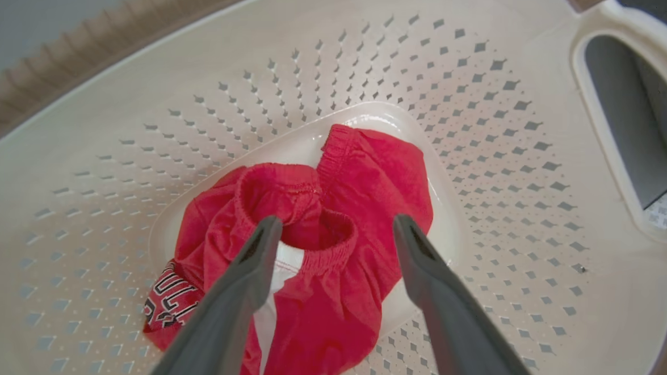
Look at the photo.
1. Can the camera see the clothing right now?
Yes
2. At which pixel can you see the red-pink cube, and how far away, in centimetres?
Not visible
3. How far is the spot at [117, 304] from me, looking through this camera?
17.4 cm
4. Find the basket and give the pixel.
[479, 98]
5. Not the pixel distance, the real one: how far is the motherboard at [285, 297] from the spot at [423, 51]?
Not found
